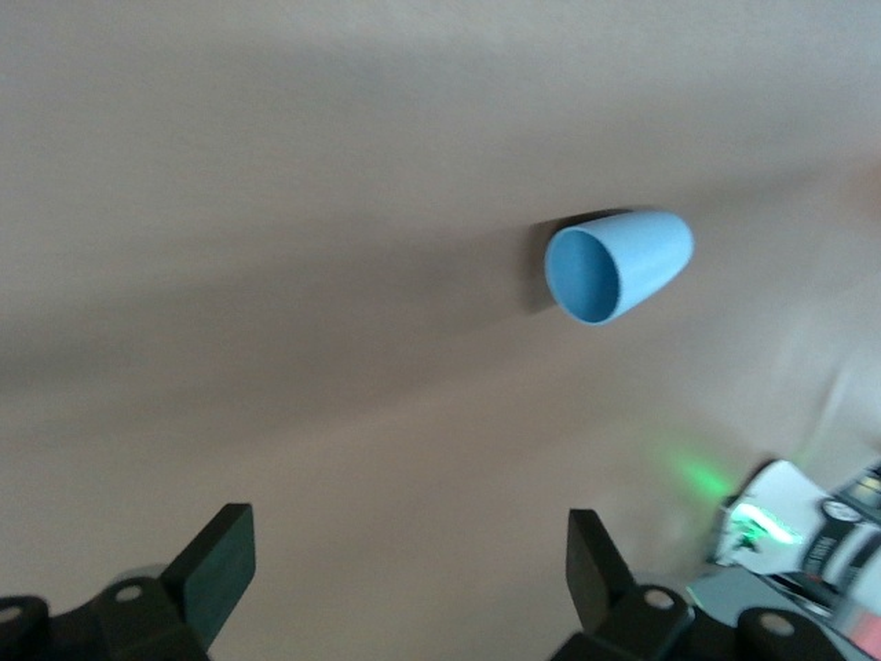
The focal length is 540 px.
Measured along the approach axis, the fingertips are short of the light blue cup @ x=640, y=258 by 24.6 centimeters.
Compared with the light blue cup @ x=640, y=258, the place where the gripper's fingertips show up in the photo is lower.
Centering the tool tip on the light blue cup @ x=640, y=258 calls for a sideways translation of 15.7 centimeters right.
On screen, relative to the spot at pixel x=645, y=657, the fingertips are higher.
